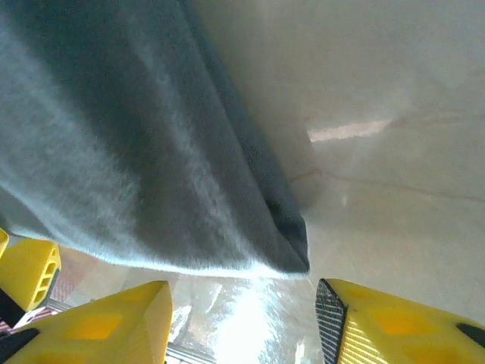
Operator: In the gripper's own frame, what's the up/down move from the current aim to the cloth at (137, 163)? Answer in cm. Format: JSON Use signs: + is down.
Robot: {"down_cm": -4.1}
Operator: How far from the camera would you say the cloth is? Answer in cm. Format: JSON
Robot: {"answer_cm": 8.3}
Operator: Relative to my gripper, is the cloth on the left or the right? Format: JSON
Robot: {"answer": "left"}
